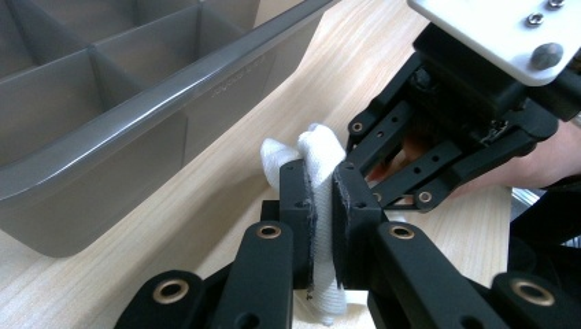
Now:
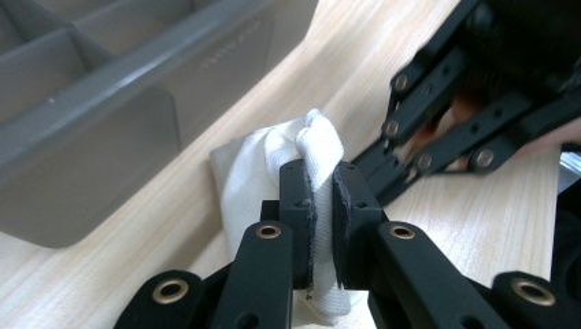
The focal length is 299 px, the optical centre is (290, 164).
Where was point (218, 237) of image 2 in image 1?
[215, 251]
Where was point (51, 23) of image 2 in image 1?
[71, 42]
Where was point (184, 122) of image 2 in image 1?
[190, 141]
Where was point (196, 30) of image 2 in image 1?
[220, 65]
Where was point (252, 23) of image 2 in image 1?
[260, 58]
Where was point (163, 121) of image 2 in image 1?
[175, 140]
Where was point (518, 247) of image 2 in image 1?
[479, 267]
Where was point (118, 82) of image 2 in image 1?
[155, 107]
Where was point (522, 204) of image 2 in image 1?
[483, 229]
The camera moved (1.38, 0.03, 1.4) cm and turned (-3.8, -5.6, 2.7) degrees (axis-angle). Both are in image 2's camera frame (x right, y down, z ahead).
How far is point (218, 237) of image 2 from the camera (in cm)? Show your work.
In image 1: (215, 251)
Lens distortion: small
Without the rotation = (215, 251) rotated by (3.8, 5.6, -2.7) degrees = (250, 231)
Disparity in x = 250 − 218 = 32 px
Pixels from centre = 250 − 290 = -40 px
Depth = (focal length × move right − pixels from centre × move ahead) ÷ disparity = (299 × 1.38 − (-40) × 1.4) ÷ 32 = (412.62 − (-56)) ÷ 32 = 468.62 ÷ 32 = 14.6 cm
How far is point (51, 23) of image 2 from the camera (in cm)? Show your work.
In image 1: (71, 42)
Lens distortion: small
Without the rotation = (71, 42) rotated by (3.8, 5.6, -2.7) degrees = (102, 37)
Disparity in x = 102 − 51 = 51 px
Pixels from centre = 102 − 290 = -188 px
Depth = (focal length × move right − pixels from centre × move ahead) ÷ disparity = (299 × 1.38 − (-188) × 1.4) ÷ 51 = (412.62 − (-263.2)) ÷ 51 = 675.82 ÷ 51 = 13.3 cm
